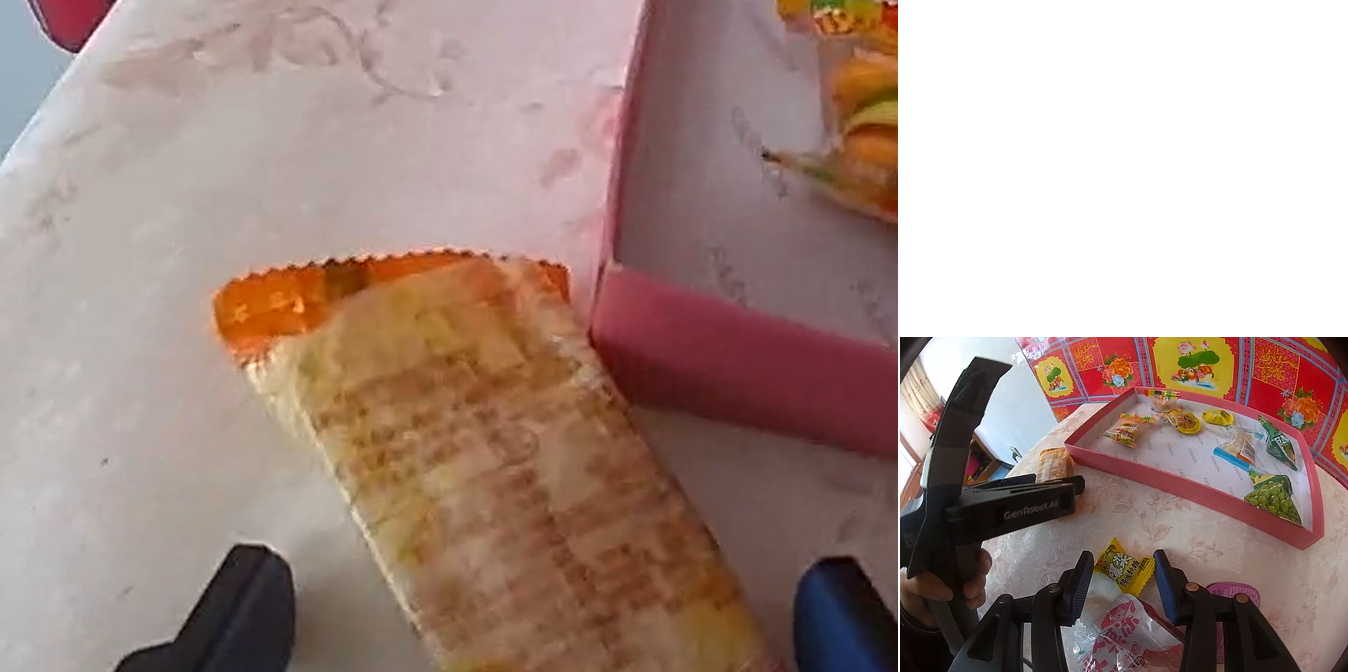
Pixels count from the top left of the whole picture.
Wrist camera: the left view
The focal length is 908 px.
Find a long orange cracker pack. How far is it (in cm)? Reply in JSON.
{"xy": [540, 580], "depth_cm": 10.4}
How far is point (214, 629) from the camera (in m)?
0.093
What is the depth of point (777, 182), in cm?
16.3
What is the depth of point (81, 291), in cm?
14.2
